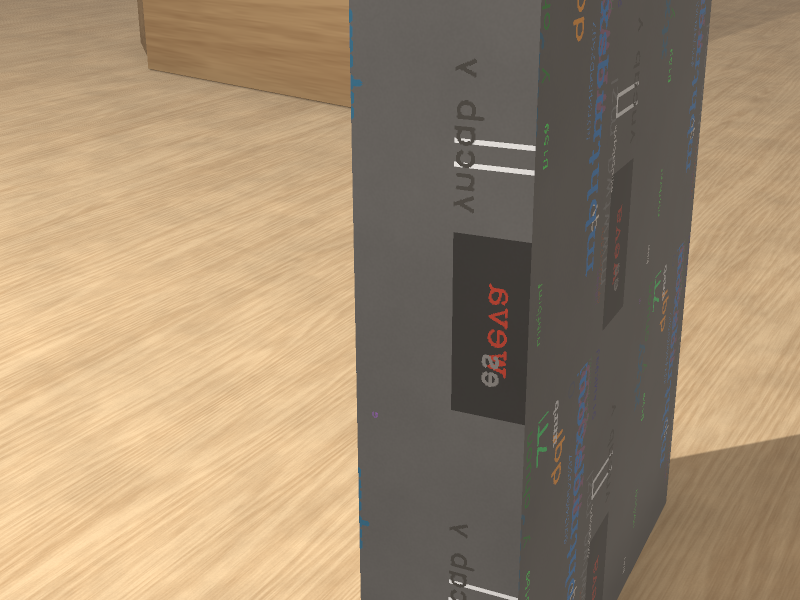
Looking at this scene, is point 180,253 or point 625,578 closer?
point 625,578

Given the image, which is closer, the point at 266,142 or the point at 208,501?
the point at 208,501

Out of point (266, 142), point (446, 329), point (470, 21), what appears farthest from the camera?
point (266, 142)

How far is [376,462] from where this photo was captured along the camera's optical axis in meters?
0.345

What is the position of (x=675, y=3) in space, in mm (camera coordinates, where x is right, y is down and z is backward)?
(97, -104, -403)

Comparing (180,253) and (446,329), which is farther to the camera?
(180,253)

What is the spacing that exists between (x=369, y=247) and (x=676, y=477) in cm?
30.4

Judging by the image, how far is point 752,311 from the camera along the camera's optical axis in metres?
0.774

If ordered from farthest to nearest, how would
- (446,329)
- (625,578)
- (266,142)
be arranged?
(266,142)
(625,578)
(446,329)

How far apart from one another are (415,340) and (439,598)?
85 mm

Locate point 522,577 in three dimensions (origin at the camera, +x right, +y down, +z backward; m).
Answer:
(0.036, 0.082, -0.339)

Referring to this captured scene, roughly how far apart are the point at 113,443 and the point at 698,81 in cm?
34.7

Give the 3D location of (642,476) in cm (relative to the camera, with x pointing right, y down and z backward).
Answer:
(10.2, 7.4, -48.1)

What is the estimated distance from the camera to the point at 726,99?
1452mm

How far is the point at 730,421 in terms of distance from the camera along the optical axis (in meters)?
0.623

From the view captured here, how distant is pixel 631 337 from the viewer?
42.2cm

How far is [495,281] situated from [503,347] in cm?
1.9

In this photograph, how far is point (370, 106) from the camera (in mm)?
306

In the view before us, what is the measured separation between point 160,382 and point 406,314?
380 millimetres

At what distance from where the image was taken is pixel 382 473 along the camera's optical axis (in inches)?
13.59

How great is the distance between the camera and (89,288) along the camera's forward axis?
2.693 feet

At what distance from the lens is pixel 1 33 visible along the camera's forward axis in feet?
6.680

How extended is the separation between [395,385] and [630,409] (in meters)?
0.141
